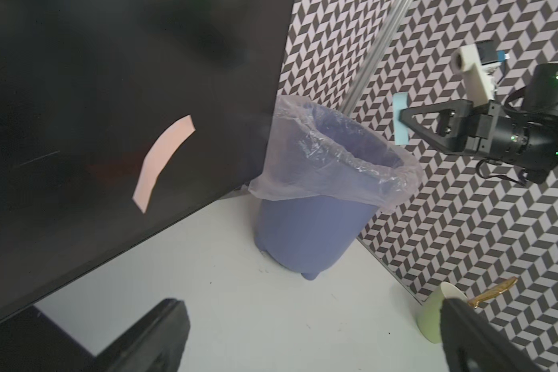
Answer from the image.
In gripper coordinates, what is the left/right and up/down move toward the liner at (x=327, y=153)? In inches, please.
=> Right by 2.1 in / down by 3.9 in.
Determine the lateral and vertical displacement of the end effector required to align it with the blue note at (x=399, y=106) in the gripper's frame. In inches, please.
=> Right by 5.8 in / down by 1.2 in.
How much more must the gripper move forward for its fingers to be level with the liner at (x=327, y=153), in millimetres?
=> Roughly 293 mm.
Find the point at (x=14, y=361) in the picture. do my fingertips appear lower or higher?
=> Higher.
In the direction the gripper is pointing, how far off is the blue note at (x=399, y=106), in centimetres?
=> Roughly 28.9 cm.
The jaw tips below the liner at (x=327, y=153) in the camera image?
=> Yes.
